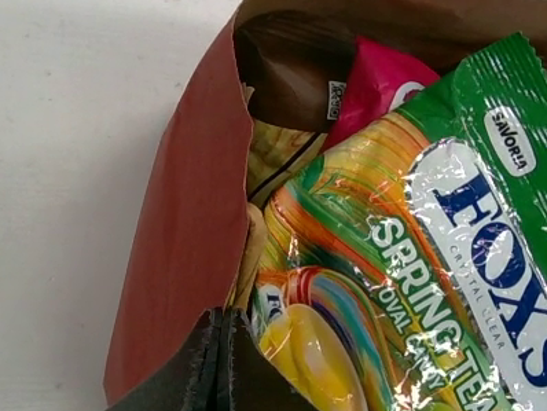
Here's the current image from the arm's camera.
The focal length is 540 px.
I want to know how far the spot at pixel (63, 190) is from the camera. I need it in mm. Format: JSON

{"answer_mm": 346}

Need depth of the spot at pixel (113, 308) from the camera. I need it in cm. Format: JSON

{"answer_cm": 35.2}

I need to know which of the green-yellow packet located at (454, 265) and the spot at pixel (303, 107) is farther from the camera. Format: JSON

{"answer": "spot at pixel (303, 107)"}

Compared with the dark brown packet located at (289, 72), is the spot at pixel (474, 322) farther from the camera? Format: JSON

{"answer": false}

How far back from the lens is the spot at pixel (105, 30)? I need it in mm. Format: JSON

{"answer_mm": 373}

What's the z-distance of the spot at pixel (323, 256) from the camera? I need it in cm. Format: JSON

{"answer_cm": 17.2}

